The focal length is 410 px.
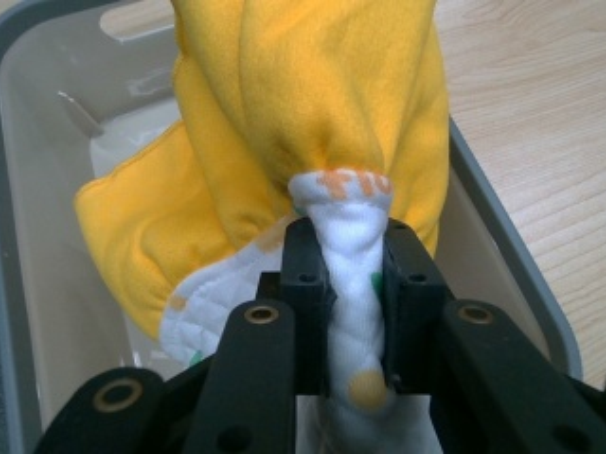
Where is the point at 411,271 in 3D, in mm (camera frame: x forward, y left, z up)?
(80, -21, -9)

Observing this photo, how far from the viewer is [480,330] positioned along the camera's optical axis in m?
0.07

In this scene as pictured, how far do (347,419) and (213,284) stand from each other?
64mm

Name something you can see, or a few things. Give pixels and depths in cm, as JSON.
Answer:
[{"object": "bin", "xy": [508, 246], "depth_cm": 15.7}, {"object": "cloth", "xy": [319, 114], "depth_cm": 8.0}]

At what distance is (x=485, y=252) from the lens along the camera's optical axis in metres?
0.17

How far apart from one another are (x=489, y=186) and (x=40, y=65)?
0.24 meters

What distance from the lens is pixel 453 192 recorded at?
18.0cm

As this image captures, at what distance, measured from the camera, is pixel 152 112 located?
28.3 centimetres

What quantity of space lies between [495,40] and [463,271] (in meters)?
0.20

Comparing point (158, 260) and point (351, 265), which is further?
point (158, 260)

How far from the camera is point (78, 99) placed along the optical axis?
9.95 inches

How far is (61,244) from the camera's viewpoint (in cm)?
20.4

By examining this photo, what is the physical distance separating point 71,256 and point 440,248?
18.7 centimetres

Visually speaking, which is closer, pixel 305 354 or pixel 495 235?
pixel 305 354

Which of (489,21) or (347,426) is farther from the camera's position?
(489,21)

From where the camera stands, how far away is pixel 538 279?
0.15 meters

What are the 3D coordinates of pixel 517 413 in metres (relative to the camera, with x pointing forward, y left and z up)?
(0.051, -0.027, -0.023)

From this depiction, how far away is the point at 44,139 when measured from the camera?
0.737ft
